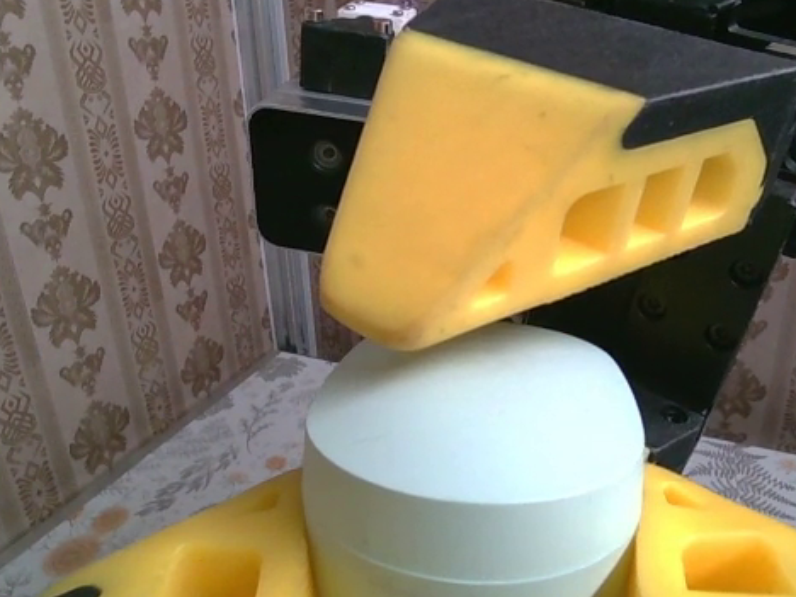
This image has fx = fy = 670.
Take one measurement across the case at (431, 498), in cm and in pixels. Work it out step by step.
Physical size ≈ 3.6 cm
Endpoints: (305, 498), (642, 498)
Size in the image = 642 - 305 = 337 px
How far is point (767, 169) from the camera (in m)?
0.095
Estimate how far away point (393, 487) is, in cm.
6.2
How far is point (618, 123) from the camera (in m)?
0.070
